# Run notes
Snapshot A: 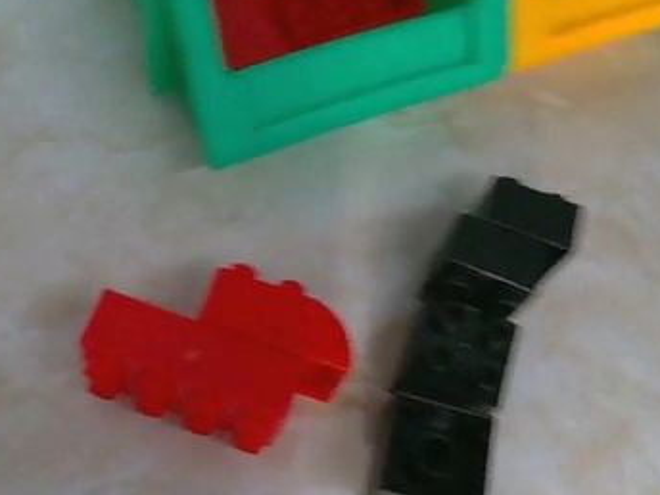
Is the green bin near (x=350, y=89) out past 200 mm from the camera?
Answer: yes
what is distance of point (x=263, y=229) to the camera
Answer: Its depth is about 274 mm.
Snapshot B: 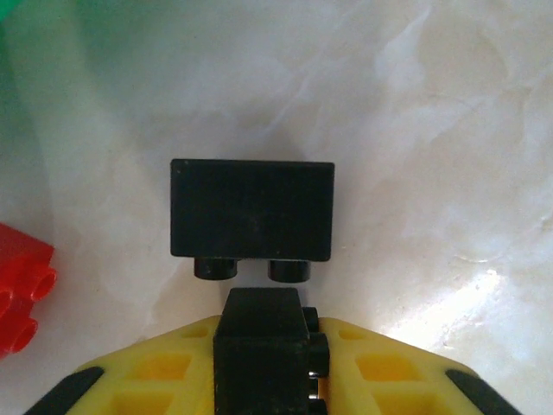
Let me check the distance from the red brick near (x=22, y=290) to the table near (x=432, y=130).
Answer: It's about 119 mm.
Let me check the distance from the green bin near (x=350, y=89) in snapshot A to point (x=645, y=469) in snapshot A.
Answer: 162 mm or so.
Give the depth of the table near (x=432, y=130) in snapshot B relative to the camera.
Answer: 94 mm from the camera.
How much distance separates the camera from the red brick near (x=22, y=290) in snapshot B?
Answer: Approximately 89 mm.
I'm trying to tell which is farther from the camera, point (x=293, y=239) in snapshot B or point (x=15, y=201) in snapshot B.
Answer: The more distant is point (x=15, y=201) in snapshot B.
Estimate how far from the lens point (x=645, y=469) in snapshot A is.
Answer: 259 mm.
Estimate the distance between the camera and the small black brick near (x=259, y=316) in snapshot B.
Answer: 76 mm or so.
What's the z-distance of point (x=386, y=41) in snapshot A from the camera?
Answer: Estimated at 270 mm.
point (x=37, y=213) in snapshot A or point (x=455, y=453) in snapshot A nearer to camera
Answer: It's point (x=455, y=453) in snapshot A.
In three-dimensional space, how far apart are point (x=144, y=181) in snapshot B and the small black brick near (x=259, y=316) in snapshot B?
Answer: ~51 mm
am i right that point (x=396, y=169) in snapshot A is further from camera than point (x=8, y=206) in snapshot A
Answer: yes
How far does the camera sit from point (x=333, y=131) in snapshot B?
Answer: Somewhere near 94 mm.
